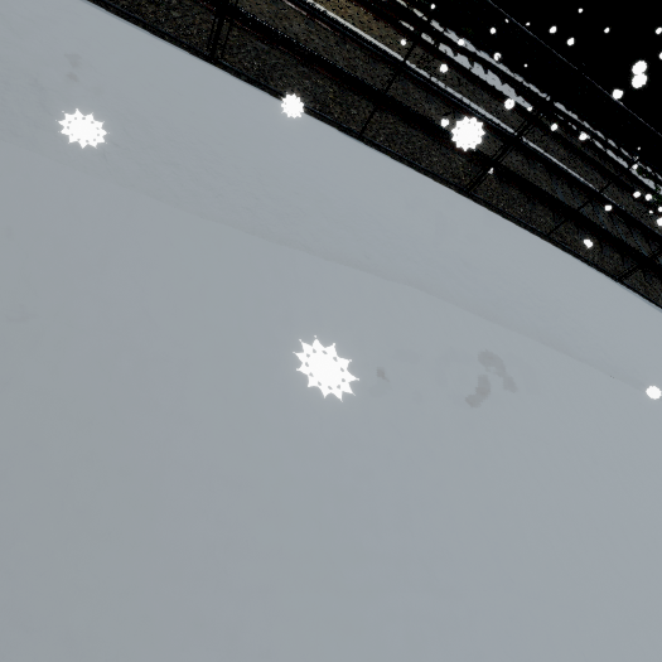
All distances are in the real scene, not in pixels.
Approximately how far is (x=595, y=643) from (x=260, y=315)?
320 centimetres

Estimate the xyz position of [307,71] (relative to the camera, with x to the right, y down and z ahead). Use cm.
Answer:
(-35, -381, 567)

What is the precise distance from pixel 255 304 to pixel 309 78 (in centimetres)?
435

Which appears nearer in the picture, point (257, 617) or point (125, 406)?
point (257, 617)

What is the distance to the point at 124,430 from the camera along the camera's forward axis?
2161 mm

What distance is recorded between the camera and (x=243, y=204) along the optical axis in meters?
3.85

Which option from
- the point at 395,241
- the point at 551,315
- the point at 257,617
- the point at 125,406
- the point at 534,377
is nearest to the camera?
the point at 257,617

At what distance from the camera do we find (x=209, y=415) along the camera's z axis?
2.41 metres

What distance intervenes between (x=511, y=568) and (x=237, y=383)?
2.23m

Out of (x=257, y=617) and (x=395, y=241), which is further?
(x=395, y=241)

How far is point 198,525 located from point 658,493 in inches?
178

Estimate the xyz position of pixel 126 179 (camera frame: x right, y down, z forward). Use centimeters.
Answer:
(-174, -131, 342)

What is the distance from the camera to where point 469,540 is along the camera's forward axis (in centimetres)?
279

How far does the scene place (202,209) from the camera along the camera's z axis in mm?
3641

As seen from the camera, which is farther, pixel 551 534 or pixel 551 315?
pixel 551 315

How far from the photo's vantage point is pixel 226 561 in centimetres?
208

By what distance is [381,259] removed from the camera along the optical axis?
14.6 ft

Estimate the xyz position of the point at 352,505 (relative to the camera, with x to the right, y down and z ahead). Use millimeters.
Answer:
(134, 1048, 2527)

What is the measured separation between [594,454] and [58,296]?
15.2ft

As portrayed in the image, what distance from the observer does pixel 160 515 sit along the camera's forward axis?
2.05 metres

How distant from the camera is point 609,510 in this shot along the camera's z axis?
3.62 meters

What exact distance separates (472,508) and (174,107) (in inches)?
178

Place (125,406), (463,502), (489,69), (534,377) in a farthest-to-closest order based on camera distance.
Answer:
(489,69)
(534,377)
(463,502)
(125,406)
